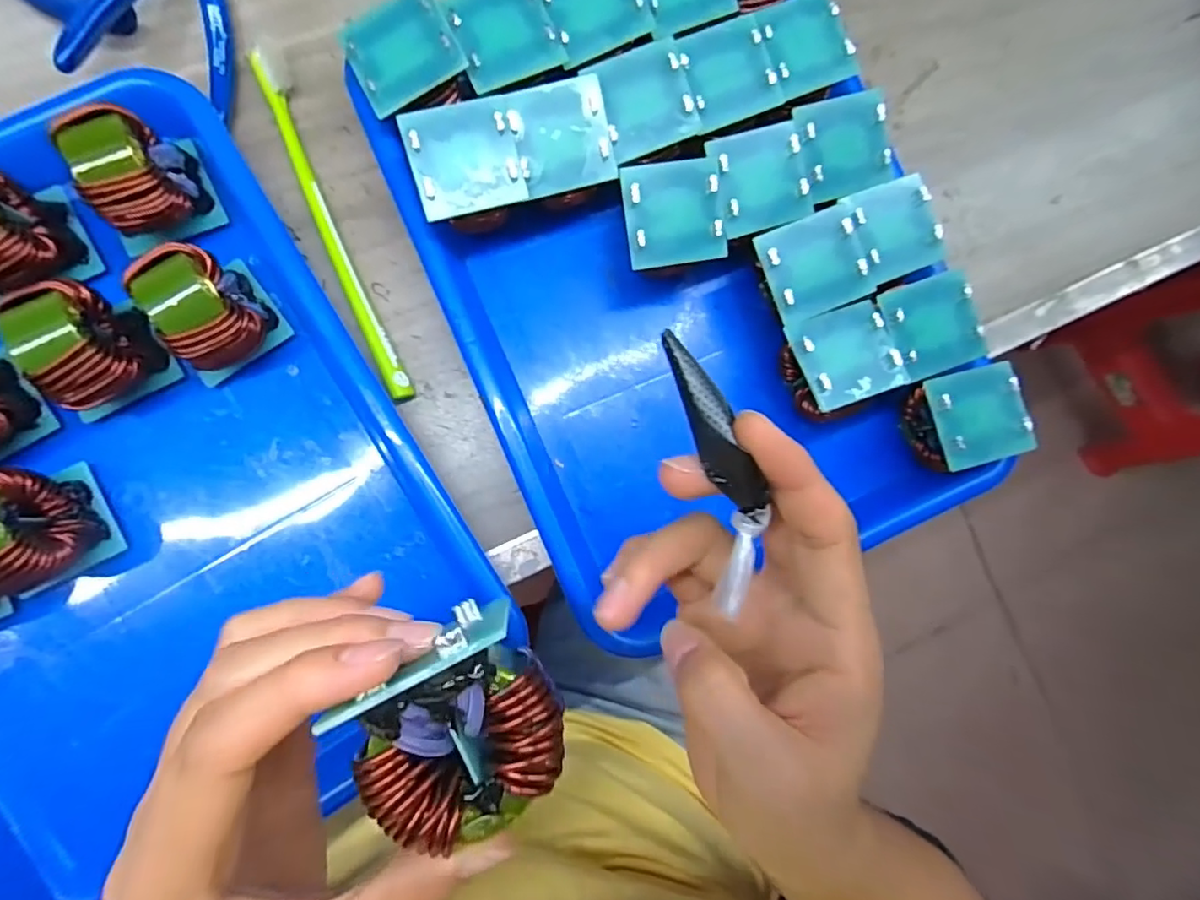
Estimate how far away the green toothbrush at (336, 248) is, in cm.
28.7
